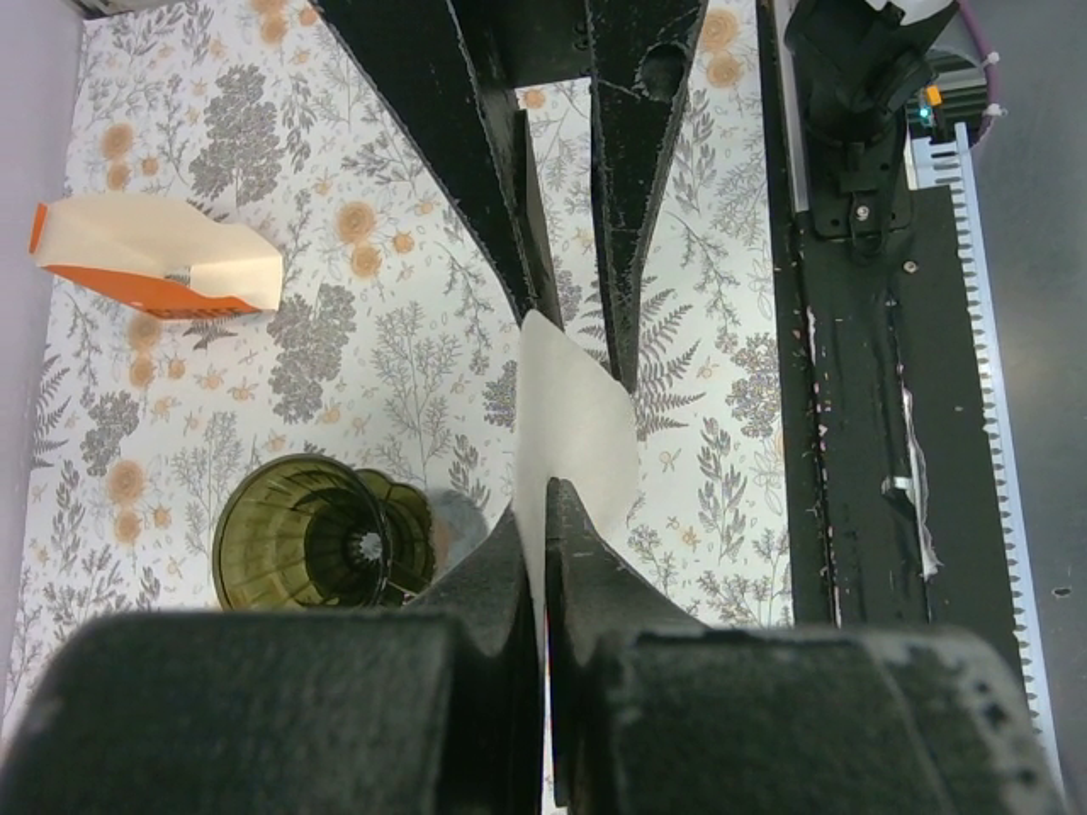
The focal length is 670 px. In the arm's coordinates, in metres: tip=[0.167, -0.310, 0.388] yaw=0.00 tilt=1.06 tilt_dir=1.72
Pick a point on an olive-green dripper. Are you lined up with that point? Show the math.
Olive-green dripper: at (315, 530)
Going straight down, the gripper lands at: (674, 518)
Gap right in the image ~ -0.201 m
Gap up in the image ~ -0.008 m
Image right, in the arm's axes = (cos(yaw), sin(yaw)) = (cos(0.00), sin(0.00)) = (1.000, 0.000)
Image up, in the arm's axes = (-sin(yaw), cos(yaw)) = (0.000, 1.000)
Move = gap right * image right + gap up * image up = -0.201 * (1.000, 0.000) + (-0.008) * (0.000, 1.000) = (-0.201, -0.008) m
Target = tip + move = (0.167, -0.310) + (-0.201, -0.008) = (-0.034, -0.318) m
Distance to move = sqrt((-0.201)**2 + (-0.008)**2) = 0.201 m
Lined up (within 0.02 m)? 0.201 >= 0.02, so no
